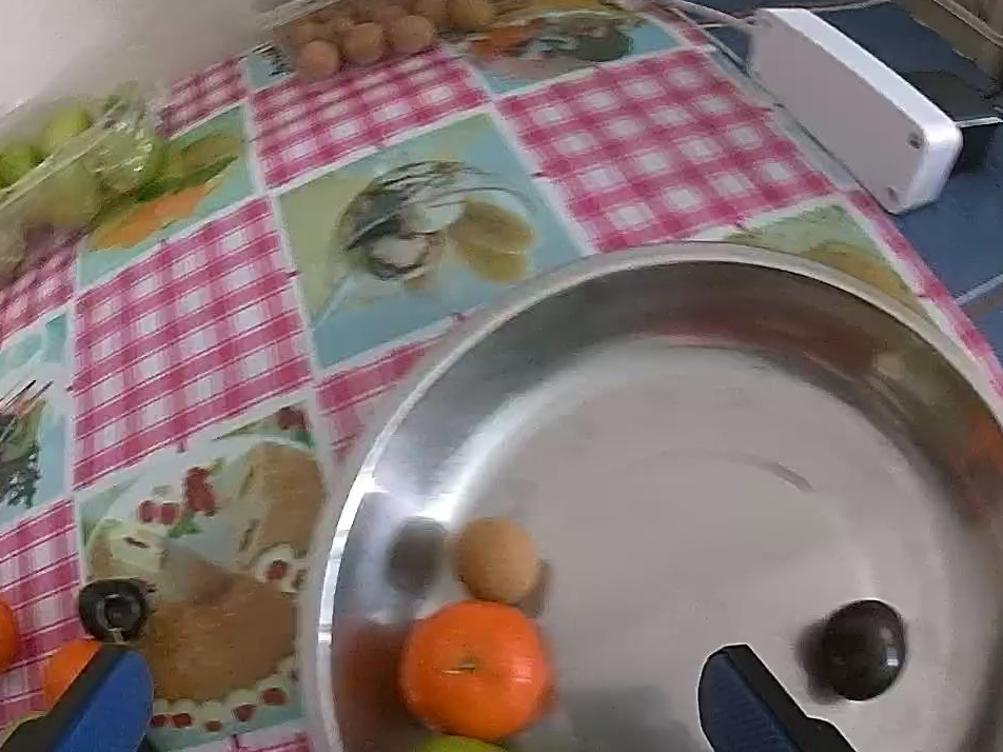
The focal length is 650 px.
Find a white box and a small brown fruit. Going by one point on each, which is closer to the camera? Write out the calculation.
White box: at (852, 104), depth ≈ 20.6 cm
Small brown fruit: at (496, 561), depth ≈ 18.5 cm
Compare the depths: 18.5 < 20.6
Closer: small brown fruit
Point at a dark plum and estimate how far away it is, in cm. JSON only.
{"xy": [861, 649], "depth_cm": 14.4}
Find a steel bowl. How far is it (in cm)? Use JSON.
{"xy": [950, 414], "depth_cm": 15.9}
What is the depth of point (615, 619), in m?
0.189
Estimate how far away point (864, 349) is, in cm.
17.8
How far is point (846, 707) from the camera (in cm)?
15.7
